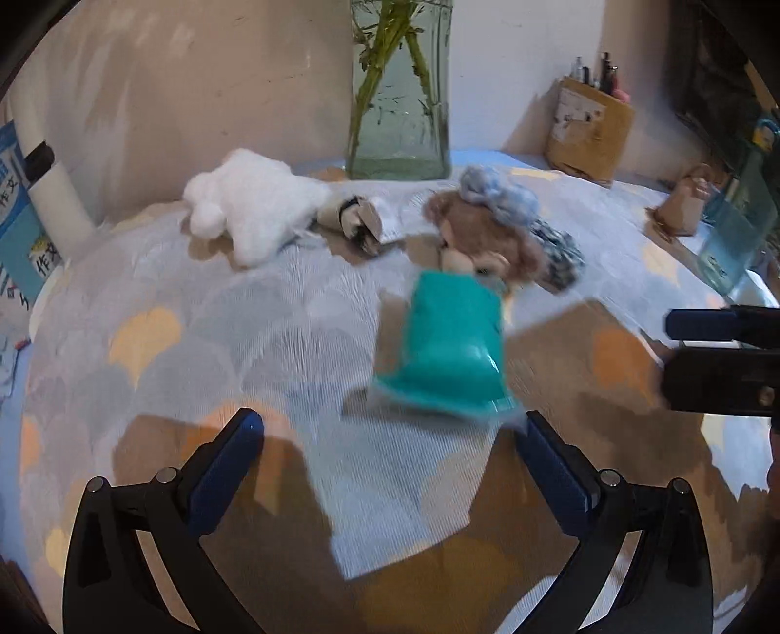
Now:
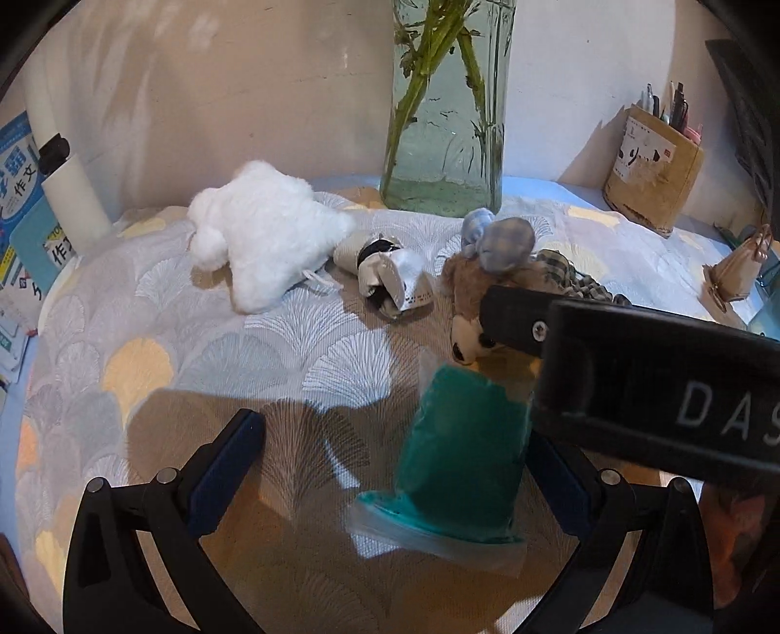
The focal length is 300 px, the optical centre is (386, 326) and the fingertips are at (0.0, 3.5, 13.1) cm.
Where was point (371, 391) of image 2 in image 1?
[365, 313]
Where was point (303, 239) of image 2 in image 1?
[292, 203]
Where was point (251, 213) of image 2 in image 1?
[247, 184]
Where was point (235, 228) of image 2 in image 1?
[233, 198]
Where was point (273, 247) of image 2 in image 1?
[268, 209]
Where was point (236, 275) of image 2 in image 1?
[236, 236]
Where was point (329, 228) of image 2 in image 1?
[312, 194]
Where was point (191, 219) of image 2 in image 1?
[187, 201]
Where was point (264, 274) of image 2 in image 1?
[263, 231]
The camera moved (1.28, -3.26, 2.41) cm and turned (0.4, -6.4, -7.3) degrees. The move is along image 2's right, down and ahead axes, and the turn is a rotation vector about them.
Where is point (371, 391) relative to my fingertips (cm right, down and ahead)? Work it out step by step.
Match in image 1: (365, 313)
Lens distortion: small
Without the rotation = (365, 313) rotated by (-0.4, 6.4, 7.3) degrees = (400, 315)
Parallax in y = 315 - 391 = -76 px
Pixels from centre = 315 - 326 = -11 px
Depth = (focal length * move down - pixels from centre * move ahead) / parallax = (300 * (-3.26) - (-11) * 2.41) / (-76) = (-978 - (-26.51)) / (-76) = -951.49 / (-76) = 12.5 cm
Right of the camera = (x - centre x) * depth / focal length = (371 - 386) * 12.5 / 300 = -0.6 cm
Down from the camera = (y - centre y) * depth / focal length = (391 - 326) * 12.5 / 300 = 2.7 cm
From the fingertips = (right, down, depth) - fingertips = (-0.6, 2.7, 12.5) - (0.0, 3.5, 13.1) = (-0.6, -0.8, -0.6) cm
Is that point where the fingertips would close? yes
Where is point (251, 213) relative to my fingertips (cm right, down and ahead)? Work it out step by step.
Match in image 1: (247, 184)
Lens distortion: too large to triangulate
Depth by eye: about 13.2 cm
Right of the camera: about -6.8 cm
Down from the camera: about -5.7 cm
From the fingertips = (right, down, depth) - fingertips = (-6.8, -5.7, 13.2) - (0.0, 3.5, 13.1) = (-6.8, -9.2, 0.1) cm
Is that point where the fingertips would close? no
